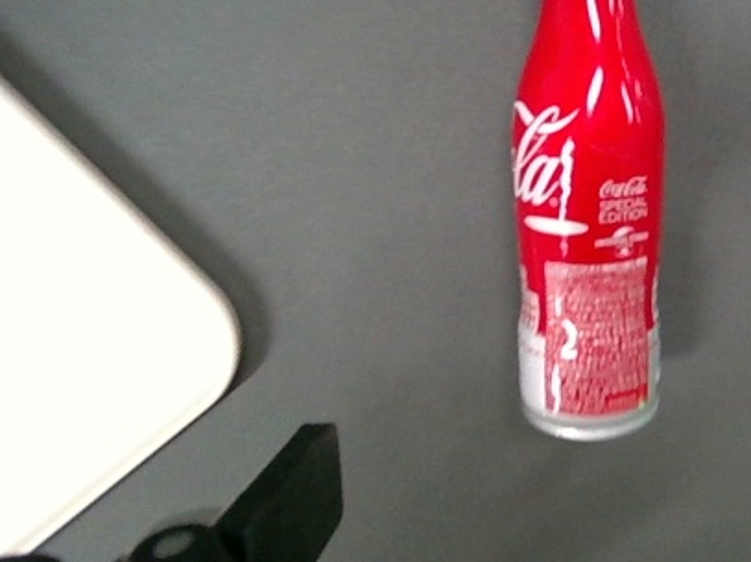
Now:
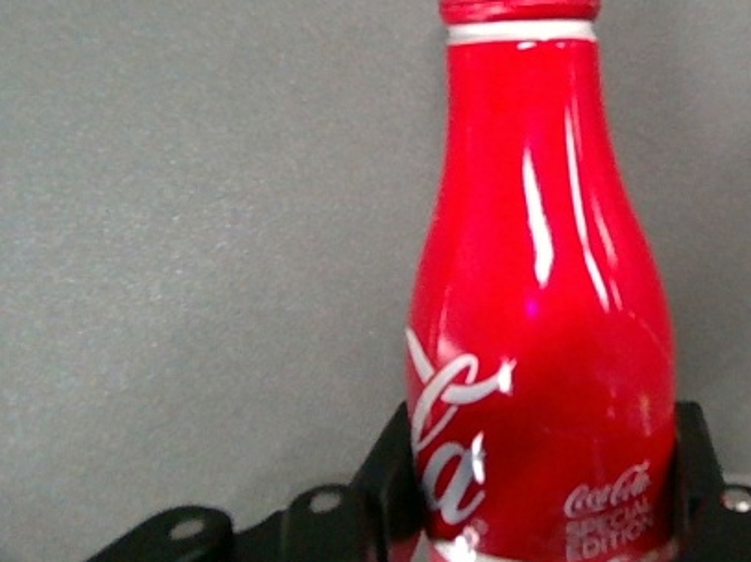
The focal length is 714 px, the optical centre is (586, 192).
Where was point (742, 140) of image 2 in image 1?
[709, 13]
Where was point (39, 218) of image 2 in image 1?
[278, 34]
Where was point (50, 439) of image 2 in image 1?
[274, 174]
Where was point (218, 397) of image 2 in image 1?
[376, 155]
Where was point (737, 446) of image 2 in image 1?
[695, 212]
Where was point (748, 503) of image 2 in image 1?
on the gripper
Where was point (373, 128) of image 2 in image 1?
out of view
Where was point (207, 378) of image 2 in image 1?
[370, 142]
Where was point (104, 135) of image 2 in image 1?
out of view
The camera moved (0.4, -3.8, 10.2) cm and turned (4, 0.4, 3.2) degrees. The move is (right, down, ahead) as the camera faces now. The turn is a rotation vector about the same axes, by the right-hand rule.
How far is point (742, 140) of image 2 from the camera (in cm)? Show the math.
Same point in image 1: (709, 13)
Lens distortion: small
With the camera's turn undone = (709, 13) rotated by (-4, -0.4, -3.2) degrees = (693, 59)
Disparity in y = 59 − 140 = -81 px
Pixels from centre = 59 − 192 = -133 px
Depth = (focal length × move down − pixels from centre × move ahead) ÷ disparity = (714 × (-3.8) − (-133) × 10.2) ÷ (-81) = (-2713.2 − (-1356.6)) ÷ (-81) = -1356.6 ÷ (-81) = 16.7 cm
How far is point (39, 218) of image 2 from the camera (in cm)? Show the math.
Same point in image 1: (278, 34)
Lens distortion: too large to triangulate
Depth by eye ≈ 15.1 cm
